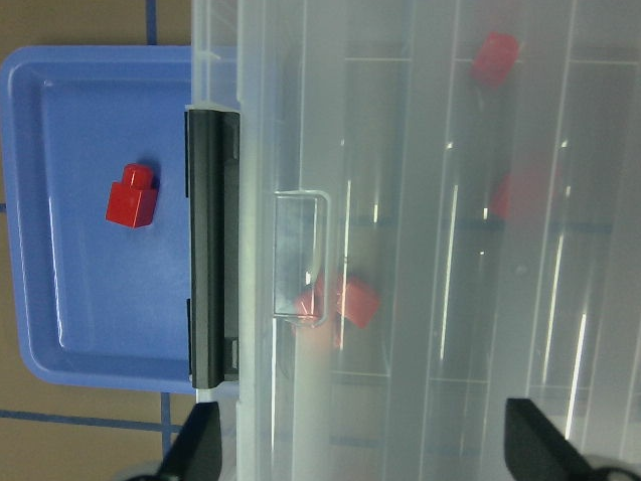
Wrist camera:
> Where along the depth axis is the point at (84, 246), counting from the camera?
About 0.476 meters.
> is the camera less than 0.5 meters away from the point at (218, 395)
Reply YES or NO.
YES.
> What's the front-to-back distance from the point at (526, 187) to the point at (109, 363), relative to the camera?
About 0.263 meters.
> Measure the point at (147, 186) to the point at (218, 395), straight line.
About 0.231 meters.
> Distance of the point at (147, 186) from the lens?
About 0.446 meters.
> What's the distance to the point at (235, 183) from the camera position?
About 0.285 meters.
